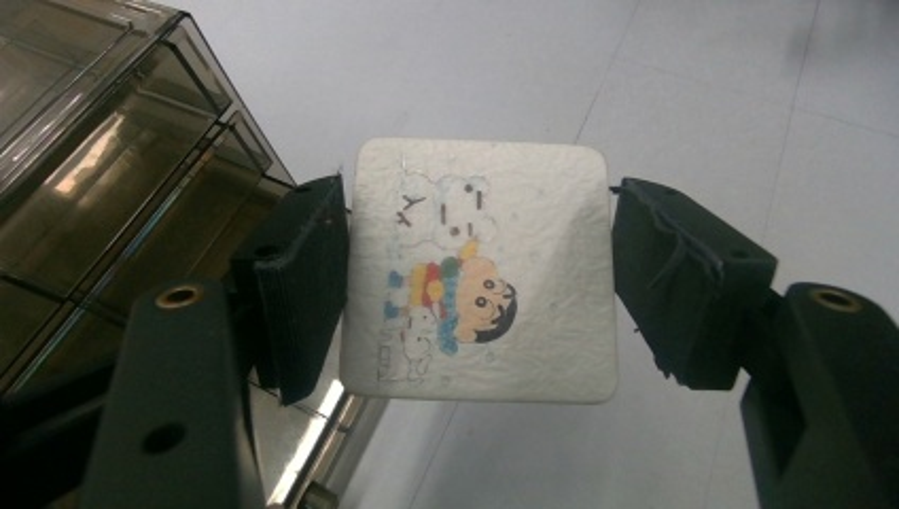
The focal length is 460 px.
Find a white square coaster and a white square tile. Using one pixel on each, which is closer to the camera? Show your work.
White square coaster: pixel (478, 312), depth ≈ 9.7 cm
White square tile: pixel (685, 134), depth ≈ 22.3 cm
Depths: 9.7 < 22.3
Closer: white square coaster
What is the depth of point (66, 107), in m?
0.12
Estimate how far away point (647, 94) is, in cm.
23.6
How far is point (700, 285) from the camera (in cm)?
7.6
